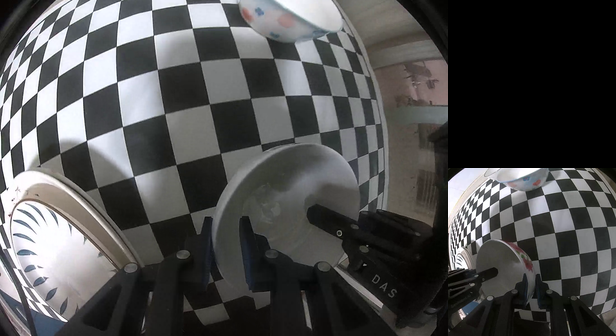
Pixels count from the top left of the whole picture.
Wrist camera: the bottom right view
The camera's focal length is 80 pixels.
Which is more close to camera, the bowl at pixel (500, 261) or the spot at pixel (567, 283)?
spot at pixel (567, 283)
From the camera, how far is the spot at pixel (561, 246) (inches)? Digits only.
5.4
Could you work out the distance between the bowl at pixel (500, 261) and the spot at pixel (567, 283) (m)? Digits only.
0.148
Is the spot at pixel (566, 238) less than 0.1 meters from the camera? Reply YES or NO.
NO
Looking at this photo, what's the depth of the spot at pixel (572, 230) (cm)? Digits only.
12.9
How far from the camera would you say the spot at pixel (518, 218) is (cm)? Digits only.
16.1
